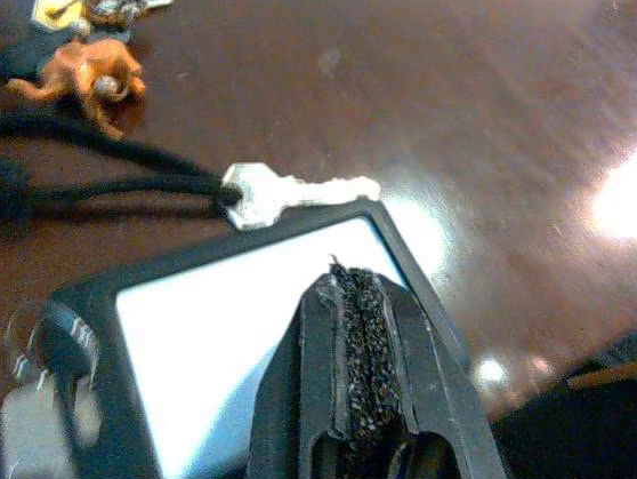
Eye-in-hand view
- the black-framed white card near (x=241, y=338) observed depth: 11 cm
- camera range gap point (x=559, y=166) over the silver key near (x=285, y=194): 5 cm
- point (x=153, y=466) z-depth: 9 cm
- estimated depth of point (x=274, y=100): 17 cm
